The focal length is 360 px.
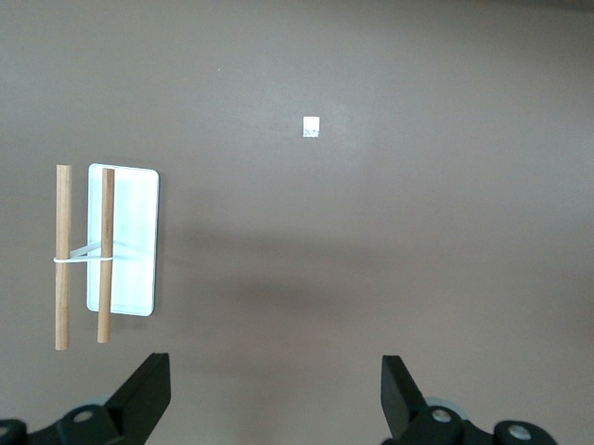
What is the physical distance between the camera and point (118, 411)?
0.113 meters

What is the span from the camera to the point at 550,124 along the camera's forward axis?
563 millimetres

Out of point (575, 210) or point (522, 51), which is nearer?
point (522, 51)

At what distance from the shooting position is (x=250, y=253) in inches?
23.10

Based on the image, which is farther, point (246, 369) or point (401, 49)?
point (246, 369)

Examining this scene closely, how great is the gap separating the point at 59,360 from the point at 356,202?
57.0 cm

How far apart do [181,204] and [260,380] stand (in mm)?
330

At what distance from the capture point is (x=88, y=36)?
20.91 inches

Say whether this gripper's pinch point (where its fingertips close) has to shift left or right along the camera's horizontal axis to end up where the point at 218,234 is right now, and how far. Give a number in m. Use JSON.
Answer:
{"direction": "left", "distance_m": 0.121}

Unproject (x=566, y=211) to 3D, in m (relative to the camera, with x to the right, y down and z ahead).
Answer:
(0.438, -0.024, 0.586)

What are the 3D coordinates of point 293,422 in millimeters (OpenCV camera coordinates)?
(-11, 349, 636)

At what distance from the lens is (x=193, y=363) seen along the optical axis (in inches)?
24.23

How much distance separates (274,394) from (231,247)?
0.894 ft

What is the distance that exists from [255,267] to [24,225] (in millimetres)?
376

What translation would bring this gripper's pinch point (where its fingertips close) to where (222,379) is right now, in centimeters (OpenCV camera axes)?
(-12.4, 20.3, 45.7)

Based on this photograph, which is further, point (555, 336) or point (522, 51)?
point (555, 336)

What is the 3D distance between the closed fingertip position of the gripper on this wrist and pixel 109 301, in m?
0.413

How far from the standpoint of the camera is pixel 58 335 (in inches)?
18.06

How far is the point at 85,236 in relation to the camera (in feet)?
1.894

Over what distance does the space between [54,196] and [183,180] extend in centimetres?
20.7

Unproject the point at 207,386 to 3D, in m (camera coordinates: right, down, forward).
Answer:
(-0.161, 0.278, 0.622)

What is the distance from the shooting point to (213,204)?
57.3cm

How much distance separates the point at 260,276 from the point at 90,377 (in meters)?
0.348

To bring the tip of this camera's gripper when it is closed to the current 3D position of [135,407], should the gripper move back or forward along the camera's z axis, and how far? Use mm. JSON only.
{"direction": "back", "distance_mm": 46}

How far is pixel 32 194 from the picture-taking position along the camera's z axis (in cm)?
56.5
